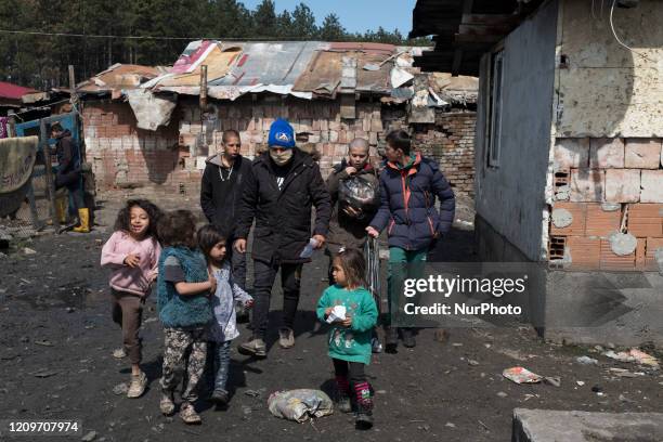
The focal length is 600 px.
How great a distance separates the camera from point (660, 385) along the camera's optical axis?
4.55m

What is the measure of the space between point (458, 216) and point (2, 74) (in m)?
40.9

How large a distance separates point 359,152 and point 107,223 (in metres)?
8.50

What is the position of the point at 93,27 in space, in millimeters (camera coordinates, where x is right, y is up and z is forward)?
(-15642, 12720, 39500)

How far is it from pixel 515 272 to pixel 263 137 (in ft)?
32.9

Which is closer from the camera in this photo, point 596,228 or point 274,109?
point 596,228

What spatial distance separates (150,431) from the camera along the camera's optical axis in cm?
360

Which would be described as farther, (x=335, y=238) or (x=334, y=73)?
(x=334, y=73)

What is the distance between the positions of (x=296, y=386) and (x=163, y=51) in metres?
41.3

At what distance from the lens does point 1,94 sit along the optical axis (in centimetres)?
2270

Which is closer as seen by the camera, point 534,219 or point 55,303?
point 534,219

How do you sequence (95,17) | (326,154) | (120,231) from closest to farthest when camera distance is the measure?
1. (120,231)
2. (326,154)
3. (95,17)

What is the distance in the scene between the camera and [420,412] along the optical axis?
399cm

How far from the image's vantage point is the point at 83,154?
40.4 ft

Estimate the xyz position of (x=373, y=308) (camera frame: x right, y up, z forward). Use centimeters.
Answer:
(26, -53, 368)

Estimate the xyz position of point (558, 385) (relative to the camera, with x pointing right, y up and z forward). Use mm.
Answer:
(1689, -1221, 4469)

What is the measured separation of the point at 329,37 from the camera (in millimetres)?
63906

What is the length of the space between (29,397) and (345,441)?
2.22 m

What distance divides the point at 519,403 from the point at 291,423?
158 cm

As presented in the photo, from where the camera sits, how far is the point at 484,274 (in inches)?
304

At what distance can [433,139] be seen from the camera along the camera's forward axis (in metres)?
15.7

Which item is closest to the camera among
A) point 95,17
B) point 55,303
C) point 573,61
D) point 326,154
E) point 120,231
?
point 120,231

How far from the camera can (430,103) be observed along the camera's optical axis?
1540 cm
